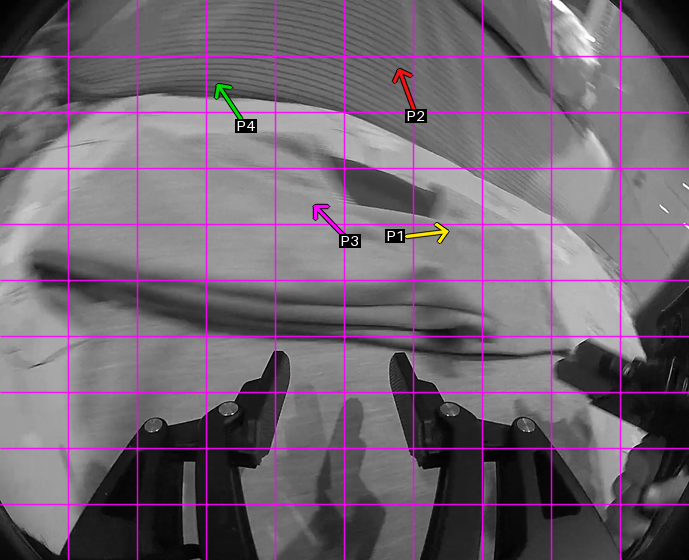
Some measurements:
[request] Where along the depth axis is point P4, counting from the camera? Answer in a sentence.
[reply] The distance from the camera to point P4 is 29.8 centimeters.
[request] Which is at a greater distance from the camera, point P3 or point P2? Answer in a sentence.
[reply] For point P3 versus point P2, the deeper object is point P2.
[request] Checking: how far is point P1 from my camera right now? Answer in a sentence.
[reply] The z-distance from the camera to point P1 is 23.3 centimeters.
